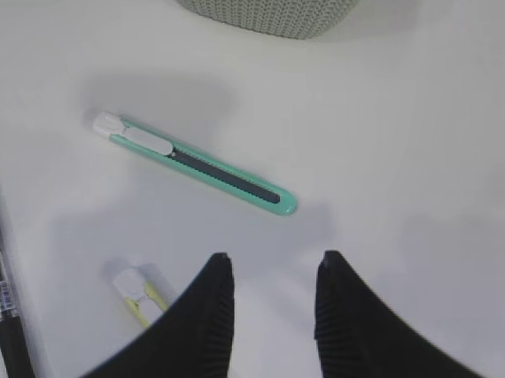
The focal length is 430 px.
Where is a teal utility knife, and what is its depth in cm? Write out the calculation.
Pixel: (130, 135)
Opposite edges: (95, 118), (296, 207)
Apparent size = sqrt((296 - 95)^2 + (207 - 118)^2) = 220 px
Real size: about 13.0 cm
Depth = focal length * real size / apparent size = 430 * 13.0 / 220 = 25.4 cm
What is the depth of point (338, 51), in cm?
30.8
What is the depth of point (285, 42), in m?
0.30
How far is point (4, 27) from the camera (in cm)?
27.9
